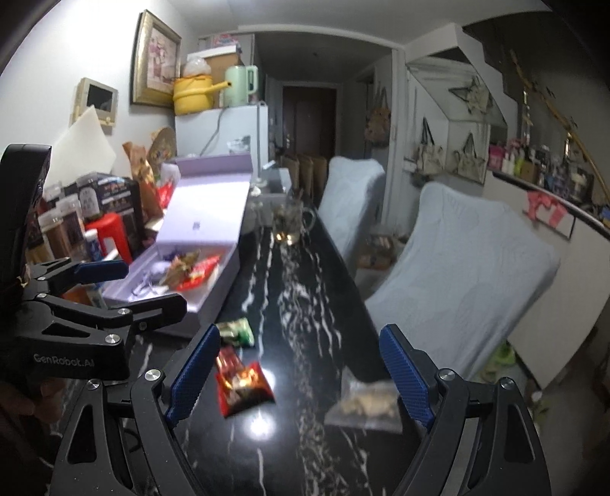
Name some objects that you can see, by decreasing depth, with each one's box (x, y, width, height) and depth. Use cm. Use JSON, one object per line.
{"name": "handbag", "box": [364, 87, 27, 61], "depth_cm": 197.4}
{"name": "handbag", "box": [453, 132, 32, 52], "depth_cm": 178.2}
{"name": "handbag", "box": [416, 117, 27, 59], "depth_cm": 173.6}
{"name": "light green kettle", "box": [223, 66, 35, 41], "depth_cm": 92.6}
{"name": "yellow pot", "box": [173, 75, 58, 40], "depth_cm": 86.7}
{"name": "fabric covered chair", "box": [318, 157, 67, 120], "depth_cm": 82.8}
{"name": "red snack packet", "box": [157, 181, 18, 28], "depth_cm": 65.5}
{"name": "glass mug", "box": [272, 199, 44, 47], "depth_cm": 59.3}
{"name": "lavender gift box", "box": [103, 153, 150, 185], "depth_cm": 52.7}
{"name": "black box", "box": [64, 172, 80, 86], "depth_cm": 47.1}
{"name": "red snack packet", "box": [176, 256, 45, 35], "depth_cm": 42.8}
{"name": "fabric covered chair", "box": [366, 182, 194, 196], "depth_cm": 42.2}
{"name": "red plastic container", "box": [85, 213, 48, 51], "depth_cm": 40.0}
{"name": "green snack packet", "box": [215, 317, 39, 30], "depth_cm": 32.2}
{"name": "red snack packet", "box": [216, 347, 58, 71], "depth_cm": 23.5}
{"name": "clear plastic snack bag", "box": [324, 367, 78, 67], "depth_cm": 21.5}

